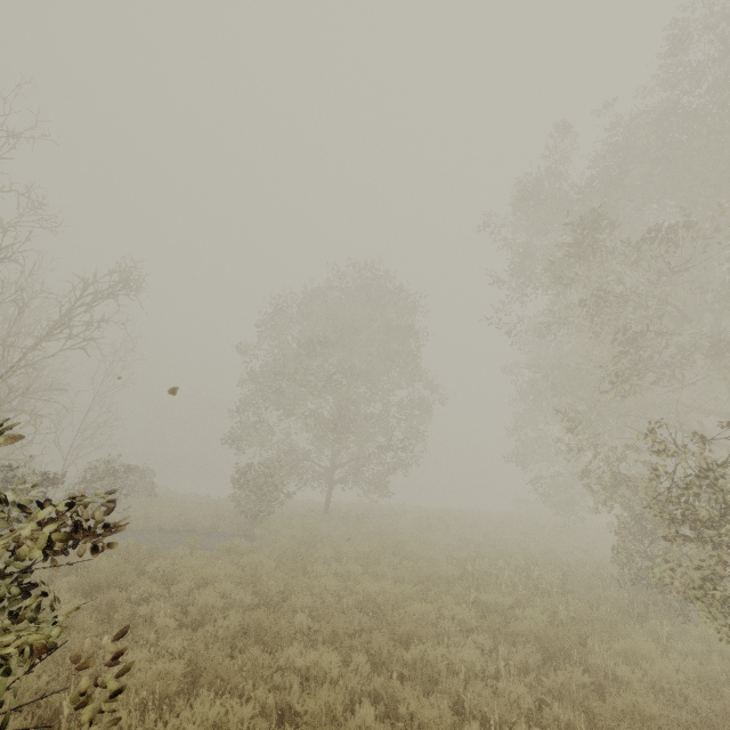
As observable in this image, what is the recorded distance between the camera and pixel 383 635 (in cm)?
628

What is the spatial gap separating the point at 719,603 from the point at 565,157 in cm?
1629

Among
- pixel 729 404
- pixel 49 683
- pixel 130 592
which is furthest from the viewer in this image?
pixel 729 404

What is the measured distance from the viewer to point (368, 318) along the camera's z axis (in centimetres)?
2114

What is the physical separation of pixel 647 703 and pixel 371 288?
19.0 metres

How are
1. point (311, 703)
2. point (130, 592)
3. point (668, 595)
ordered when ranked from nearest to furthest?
point (311, 703) → point (130, 592) → point (668, 595)

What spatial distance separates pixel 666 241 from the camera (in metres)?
8.74

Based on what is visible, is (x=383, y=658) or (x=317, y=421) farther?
(x=317, y=421)

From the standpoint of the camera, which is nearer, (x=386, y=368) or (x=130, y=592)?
(x=130, y=592)

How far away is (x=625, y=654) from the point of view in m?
6.23

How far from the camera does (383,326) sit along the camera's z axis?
22078 mm

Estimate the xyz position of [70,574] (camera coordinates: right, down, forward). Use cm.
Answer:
(-694, 492, 859)

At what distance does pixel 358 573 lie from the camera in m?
9.73

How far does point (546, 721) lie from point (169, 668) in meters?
4.63

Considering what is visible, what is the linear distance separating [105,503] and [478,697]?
4.87 m

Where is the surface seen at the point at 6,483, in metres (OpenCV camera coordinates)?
(-9.12, 3.00, 9.28)

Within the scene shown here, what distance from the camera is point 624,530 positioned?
31.7ft

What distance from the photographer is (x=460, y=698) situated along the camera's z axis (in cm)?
489

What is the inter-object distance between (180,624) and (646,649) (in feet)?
26.0

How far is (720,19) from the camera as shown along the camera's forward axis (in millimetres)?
10344

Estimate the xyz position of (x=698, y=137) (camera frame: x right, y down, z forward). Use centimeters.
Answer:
(1008, -687, 1102)

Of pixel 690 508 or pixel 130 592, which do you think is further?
pixel 130 592

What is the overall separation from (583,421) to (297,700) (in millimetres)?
10073
